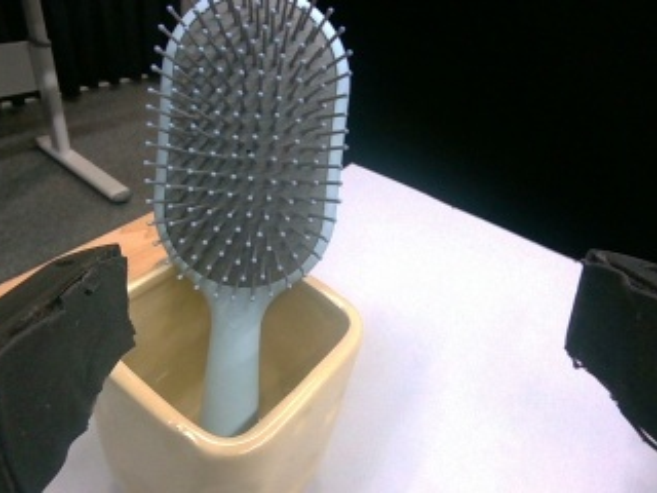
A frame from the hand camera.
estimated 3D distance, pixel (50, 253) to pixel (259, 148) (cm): 131
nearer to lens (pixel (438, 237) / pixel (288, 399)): pixel (288, 399)
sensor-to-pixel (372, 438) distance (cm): 26
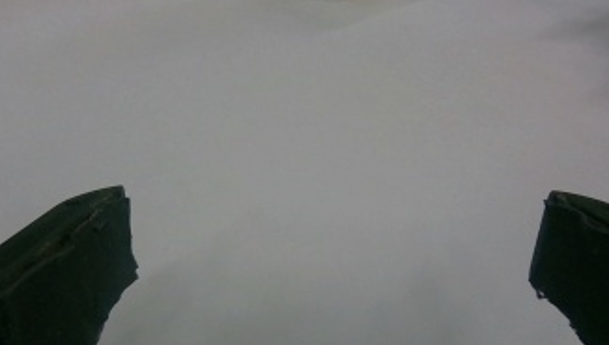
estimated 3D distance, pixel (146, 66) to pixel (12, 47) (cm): 9
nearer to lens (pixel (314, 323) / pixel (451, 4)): pixel (314, 323)
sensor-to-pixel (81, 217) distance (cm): 7
